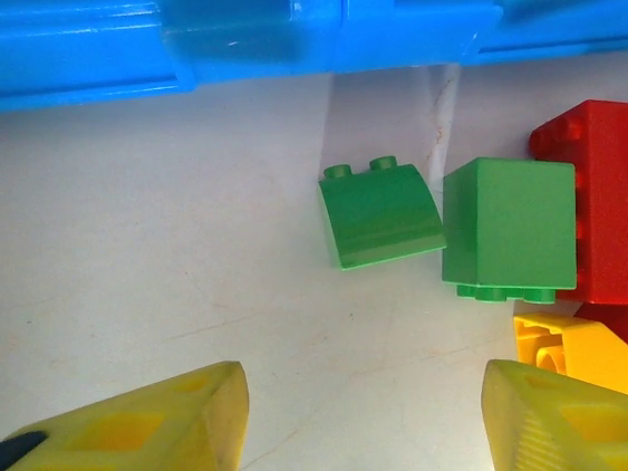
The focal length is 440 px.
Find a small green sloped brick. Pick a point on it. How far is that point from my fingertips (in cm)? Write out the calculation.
Where the fingertips would meet: pixel (364, 383), depth ≈ 9.4 cm
Small green sloped brick: pixel (380, 217), depth ≈ 13.1 cm
Ahead = object depth - fingertip depth = 13.1 - 9.4 = 3.7 cm
Right of the fingertips ≈ 0.5 cm
Down from the fingertips ≈ -3.6 cm
Distance = √(ahead² + right² + down²) = √(3.7² + 0.5² + (-3.6)²) = 5.2 cm
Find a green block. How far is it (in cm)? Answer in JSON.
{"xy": [510, 227], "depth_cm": 12.9}
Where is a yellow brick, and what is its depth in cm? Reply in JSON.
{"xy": [586, 355], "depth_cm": 12.9}
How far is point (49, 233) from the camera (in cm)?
14.1
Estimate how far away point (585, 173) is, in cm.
13.7
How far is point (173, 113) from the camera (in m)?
0.150
